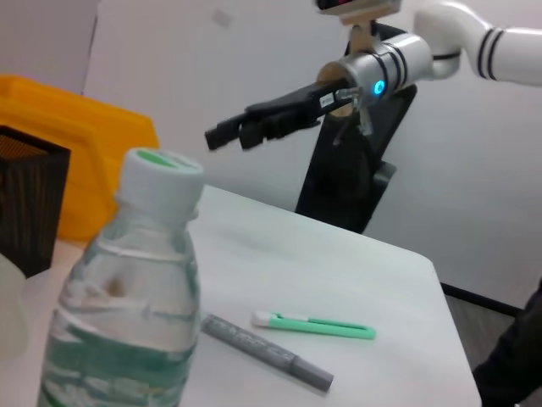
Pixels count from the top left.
Tell me the depth offset from the spot at pixel (262, 179) to the spot at pixel (388, 216). Measure in inches.
Answer:
72.6
Report the point-to-point distance between the spot at pixel (262, 179) and the spot at pixel (388, 216). Measure in inches.
Answer:
77.2
Check whether the distance from the camera to the spot at pixel (501, 222) exceeds 300 in. (Y/N)
Answer:
N.
Need depth of the spot at pixel (494, 313) from the camera. Measure in inches.
Answer:
113.4
